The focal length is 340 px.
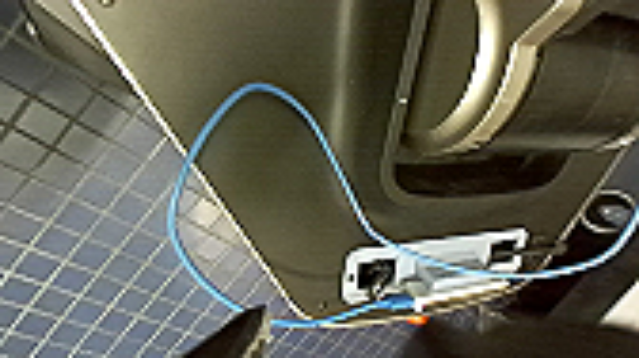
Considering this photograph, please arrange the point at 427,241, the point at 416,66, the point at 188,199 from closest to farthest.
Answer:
the point at 416,66
the point at 427,241
the point at 188,199

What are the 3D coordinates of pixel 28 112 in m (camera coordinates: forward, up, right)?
(0.471, 0.105, -0.398)

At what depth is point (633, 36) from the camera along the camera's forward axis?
210mm

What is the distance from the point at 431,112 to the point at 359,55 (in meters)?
0.07

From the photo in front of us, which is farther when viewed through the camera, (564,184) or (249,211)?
(564,184)

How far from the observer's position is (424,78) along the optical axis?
229 millimetres

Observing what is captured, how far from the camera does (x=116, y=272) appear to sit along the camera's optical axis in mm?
606

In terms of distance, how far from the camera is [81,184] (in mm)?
531

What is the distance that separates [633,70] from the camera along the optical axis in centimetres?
21.4

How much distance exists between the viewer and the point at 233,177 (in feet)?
0.80

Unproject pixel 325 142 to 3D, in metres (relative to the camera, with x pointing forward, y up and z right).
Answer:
(0.256, 0.034, 0.008)

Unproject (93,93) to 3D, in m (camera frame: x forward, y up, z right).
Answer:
(0.488, 0.136, -0.318)

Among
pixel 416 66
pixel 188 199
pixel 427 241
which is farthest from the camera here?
pixel 188 199

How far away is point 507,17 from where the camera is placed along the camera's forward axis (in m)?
0.18

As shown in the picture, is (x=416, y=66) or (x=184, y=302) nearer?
(x=416, y=66)

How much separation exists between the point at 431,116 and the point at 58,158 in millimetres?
536

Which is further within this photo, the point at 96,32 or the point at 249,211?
the point at 249,211

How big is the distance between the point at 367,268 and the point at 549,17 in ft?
0.73

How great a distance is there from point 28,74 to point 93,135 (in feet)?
0.34

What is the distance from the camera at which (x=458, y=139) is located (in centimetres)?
21.7

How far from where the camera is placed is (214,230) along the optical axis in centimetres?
63.9

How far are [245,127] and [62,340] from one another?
0.65 m

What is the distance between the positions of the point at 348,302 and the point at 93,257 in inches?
19.31
